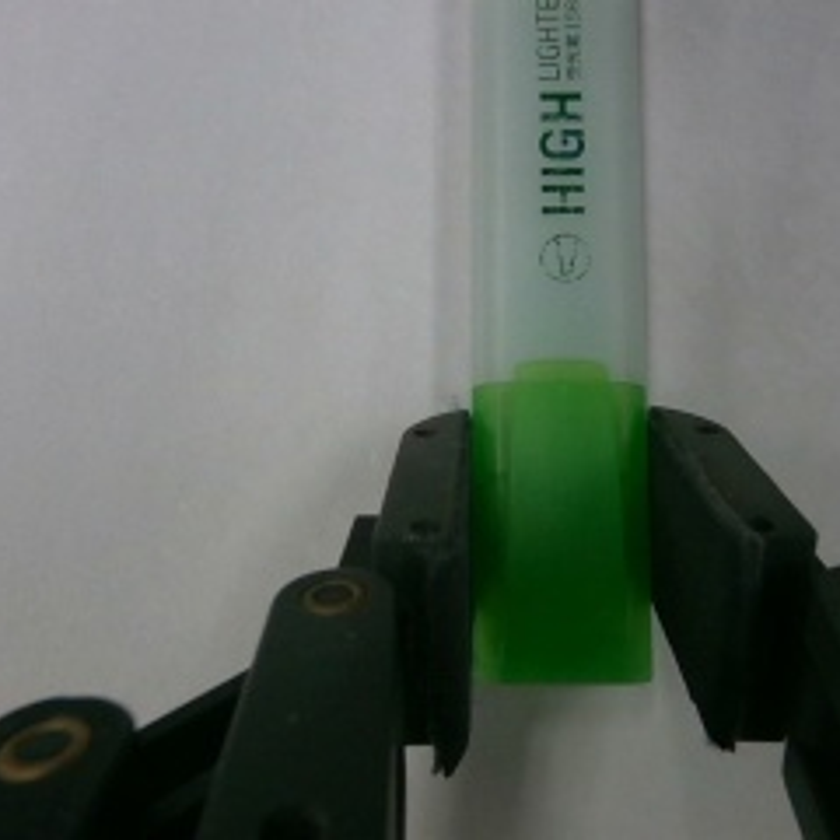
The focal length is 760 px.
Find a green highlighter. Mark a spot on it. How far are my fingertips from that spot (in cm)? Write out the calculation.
Where the fingertips would meet: at (566, 463), depth ≈ 11.2 cm
Green highlighter: at (561, 250), depth ≈ 9.1 cm
Ahead = object depth - fingertip depth = 9.1 - 11.2 = -2.1 cm
Right of the fingertips ≈ -0.3 cm
Down from the fingertips ≈ -2.7 cm
Distance = √(ahead² + right² + down²) = √((-2.1)² + (-0.3)² + (-2.7)²) = 3.4 cm
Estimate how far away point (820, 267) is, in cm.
12.1
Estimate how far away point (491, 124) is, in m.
0.095
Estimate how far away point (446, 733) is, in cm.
7.3
